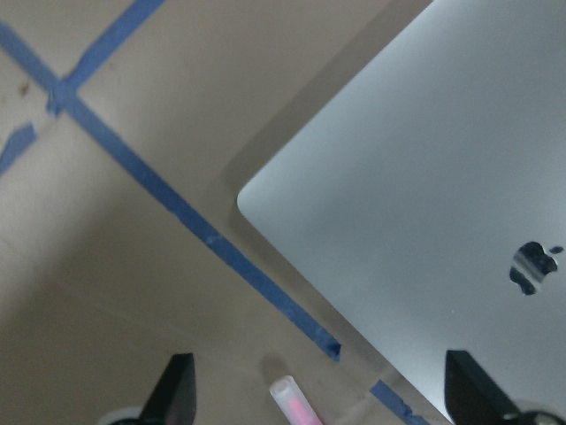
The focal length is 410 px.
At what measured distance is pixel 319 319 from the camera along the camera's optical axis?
25.2 centimetres

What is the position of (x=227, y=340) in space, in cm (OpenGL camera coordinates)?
(-3.6, -7.7, -24.6)

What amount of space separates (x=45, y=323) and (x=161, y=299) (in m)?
0.064

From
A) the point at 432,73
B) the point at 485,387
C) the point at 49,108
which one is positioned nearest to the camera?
the point at 485,387

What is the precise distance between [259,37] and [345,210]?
0.109m

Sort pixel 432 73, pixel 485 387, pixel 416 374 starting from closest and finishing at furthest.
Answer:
pixel 485 387 → pixel 432 73 → pixel 416 374

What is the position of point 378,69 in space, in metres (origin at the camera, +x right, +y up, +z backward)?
(0.053, 0.082, -0.235)

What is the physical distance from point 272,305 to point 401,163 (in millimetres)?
114

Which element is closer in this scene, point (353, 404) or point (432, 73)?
point (432, 73)

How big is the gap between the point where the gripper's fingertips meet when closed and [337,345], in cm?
10.1

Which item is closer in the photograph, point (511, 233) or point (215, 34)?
point (215, 34)

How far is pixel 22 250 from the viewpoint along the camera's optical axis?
22.2cm

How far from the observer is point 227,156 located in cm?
23.4

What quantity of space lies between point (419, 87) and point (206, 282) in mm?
168

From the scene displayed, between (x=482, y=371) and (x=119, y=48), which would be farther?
(x=119, y=48)

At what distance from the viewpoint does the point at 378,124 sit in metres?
0.236

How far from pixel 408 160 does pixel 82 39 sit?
0.626 ft

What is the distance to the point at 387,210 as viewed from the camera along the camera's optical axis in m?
0.241

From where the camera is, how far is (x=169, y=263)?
0.773 feet

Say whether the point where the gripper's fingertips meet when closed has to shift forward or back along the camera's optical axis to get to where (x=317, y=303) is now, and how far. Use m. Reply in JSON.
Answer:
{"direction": "forward", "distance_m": 0.089}

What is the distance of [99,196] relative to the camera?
226 mm

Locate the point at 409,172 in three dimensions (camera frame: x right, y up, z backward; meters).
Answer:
(0.072, 0.023, -0.240)

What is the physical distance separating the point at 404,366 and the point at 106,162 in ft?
0.707

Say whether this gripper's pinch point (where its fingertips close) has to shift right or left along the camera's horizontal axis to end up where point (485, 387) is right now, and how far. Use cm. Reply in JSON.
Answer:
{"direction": "right", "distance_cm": 4.6}

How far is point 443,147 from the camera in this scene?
0.242 metres

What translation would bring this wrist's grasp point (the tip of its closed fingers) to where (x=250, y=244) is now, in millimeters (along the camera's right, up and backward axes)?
(-33, 39, -80)

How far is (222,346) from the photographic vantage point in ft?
0.806
